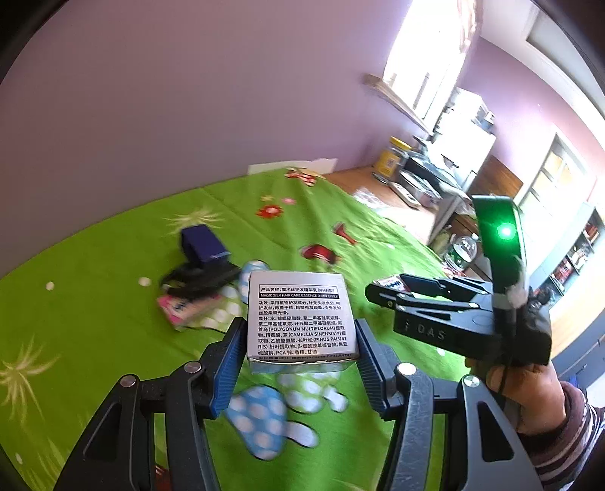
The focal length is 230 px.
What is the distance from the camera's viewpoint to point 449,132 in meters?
1.418

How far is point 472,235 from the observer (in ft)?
5.489

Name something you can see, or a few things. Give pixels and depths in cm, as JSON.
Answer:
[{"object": "dark blue box", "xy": [202, 244], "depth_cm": 19.2}, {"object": "pink packet", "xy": [182, 308], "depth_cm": 15.6}, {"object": "green cloth", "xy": [114, 302], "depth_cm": 14.6}]

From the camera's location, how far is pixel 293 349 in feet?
0.313

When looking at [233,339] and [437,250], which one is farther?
[437,250]

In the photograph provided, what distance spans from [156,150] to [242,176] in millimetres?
162

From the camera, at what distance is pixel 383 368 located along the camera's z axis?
75 mm

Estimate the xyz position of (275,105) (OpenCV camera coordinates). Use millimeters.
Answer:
(-35, -236, 297)

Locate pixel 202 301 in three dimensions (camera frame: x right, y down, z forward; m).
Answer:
(-0.074, 0.031, 0.166)

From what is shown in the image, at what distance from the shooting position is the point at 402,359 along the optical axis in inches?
7.74

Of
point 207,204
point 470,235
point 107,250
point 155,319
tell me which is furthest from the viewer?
point 470,235

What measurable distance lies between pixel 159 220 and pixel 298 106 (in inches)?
11.35

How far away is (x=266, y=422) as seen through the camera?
12.8 centimetres

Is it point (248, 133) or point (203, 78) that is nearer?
point (203, 78)

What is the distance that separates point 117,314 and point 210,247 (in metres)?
0.101

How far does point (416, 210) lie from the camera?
0.637 meters

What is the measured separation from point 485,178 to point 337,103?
2.318 m

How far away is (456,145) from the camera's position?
142.7cm
